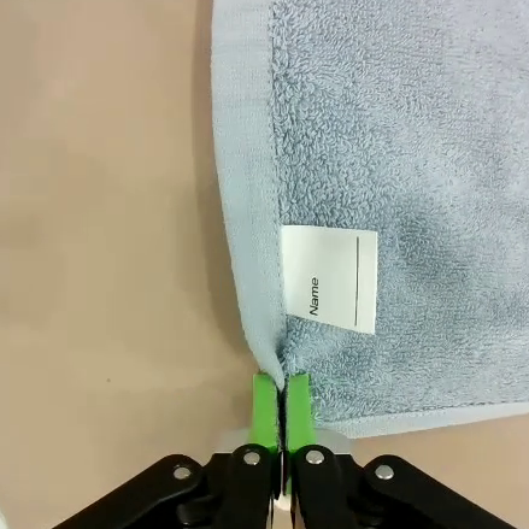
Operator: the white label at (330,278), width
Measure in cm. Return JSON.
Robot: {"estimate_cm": 3.1}
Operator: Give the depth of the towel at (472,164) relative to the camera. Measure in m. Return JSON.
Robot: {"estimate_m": 0.136}
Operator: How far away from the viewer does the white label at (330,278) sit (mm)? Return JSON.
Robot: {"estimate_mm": 142}
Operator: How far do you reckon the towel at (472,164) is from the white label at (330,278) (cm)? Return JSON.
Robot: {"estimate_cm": 6.4}
